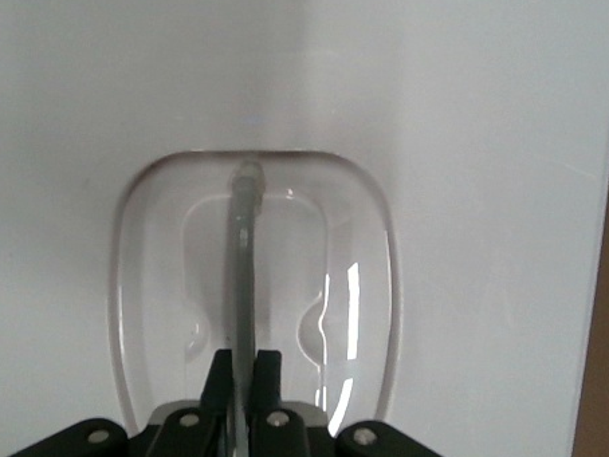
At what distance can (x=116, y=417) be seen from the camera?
180mm

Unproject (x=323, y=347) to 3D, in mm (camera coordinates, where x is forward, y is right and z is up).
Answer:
(177, 6, -40)

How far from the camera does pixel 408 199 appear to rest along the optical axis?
0.169m

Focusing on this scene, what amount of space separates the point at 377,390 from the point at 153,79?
5.01 inches

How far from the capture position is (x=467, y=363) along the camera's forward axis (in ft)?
0.614

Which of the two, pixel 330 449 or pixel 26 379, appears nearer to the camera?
pixel 330 449

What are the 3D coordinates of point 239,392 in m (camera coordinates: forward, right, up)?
(0.150, -0.019, -0.047)

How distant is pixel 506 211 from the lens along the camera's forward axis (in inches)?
6.79

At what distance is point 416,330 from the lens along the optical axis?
18.1 centimetres

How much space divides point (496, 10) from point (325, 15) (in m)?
0.052

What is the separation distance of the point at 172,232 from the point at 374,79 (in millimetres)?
79

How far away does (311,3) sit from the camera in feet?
0.495

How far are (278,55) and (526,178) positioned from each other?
0.291 feet

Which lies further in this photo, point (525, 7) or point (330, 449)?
point (525, 7)

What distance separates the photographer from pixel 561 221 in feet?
0.574

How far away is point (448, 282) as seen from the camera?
0.584 feet

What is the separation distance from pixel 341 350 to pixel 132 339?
0.070 metres

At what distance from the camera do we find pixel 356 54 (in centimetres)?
15.6

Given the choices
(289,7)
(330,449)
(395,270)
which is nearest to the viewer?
(330,449)

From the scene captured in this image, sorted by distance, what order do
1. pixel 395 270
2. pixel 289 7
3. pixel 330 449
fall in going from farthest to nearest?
pixel 395 270 → pixel 289 7 → pixel 330 449

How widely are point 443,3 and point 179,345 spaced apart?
137 millimetres

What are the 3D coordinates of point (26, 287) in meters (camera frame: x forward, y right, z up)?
(0.169, -0.092, -0.020)

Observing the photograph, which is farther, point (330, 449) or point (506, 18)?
point (506, 18)
